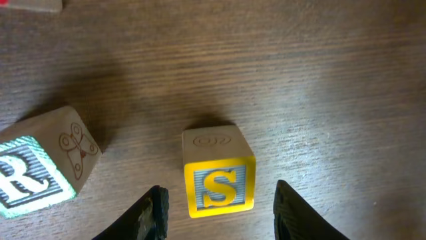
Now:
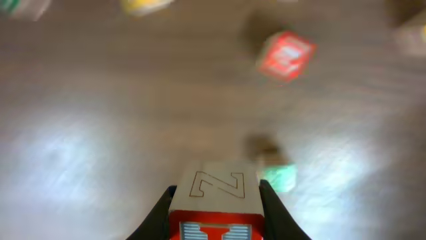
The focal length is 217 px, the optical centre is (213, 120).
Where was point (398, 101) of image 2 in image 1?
out of view
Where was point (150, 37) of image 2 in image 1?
out of view
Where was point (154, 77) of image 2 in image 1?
out of view
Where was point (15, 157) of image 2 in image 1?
out of view
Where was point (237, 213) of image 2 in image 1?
moved
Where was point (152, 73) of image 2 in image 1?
out of view
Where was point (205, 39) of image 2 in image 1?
out of view
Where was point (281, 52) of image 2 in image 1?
out of view
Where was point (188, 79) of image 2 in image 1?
out of view
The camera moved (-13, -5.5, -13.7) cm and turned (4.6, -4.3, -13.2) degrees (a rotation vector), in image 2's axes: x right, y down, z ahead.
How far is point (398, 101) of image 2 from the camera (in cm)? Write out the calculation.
In image 1: out of view, so can't triangulate
Estimated depth ≈ 21.9 cm
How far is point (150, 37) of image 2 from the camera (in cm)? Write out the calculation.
In image 1: out of view, so can't triangulate
Estimated depth ≈ 20.2 cm
